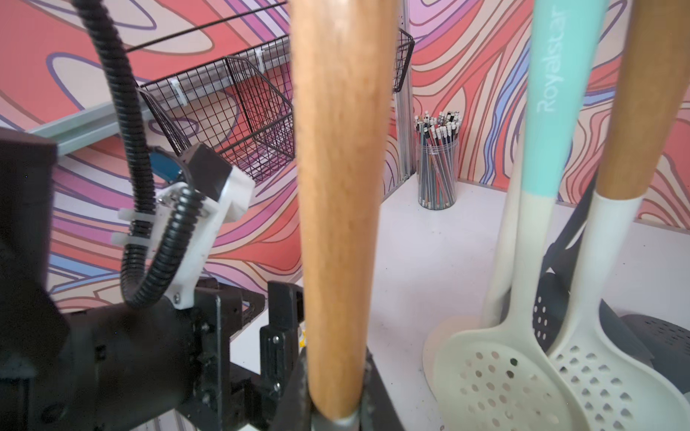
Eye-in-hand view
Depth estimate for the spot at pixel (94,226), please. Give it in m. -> The camera is separated from the spot at pixel (94,226) by 0.315 m.
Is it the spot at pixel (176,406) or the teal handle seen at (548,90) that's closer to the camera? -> Of the spot at pixel (176,406) and the teal handle seen at (548,90), the lower depth value goes to the teal handle seen at (548,90).
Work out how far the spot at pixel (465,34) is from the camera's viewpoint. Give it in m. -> The estimated depth of the spot at pixel (465,34) from the camera is 0.528 m.
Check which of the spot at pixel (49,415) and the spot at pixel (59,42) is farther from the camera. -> Of the two, the spot at pixel (49,415) and the spot at pixel (59,42), the farther is the spot at pixel (59,42).
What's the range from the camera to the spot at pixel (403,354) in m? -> The spot at pixel (403,354) lies at roughly 0.377 m from the camera.
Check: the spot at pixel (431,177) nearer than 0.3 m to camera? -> No.
